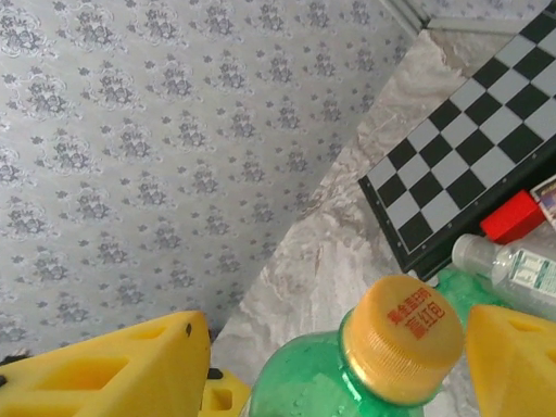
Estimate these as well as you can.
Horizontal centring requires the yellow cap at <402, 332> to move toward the left.
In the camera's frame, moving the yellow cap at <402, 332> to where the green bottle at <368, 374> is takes 0.8 centimeters left, 1.2 centimeters down and 0.2 centimeters forward.
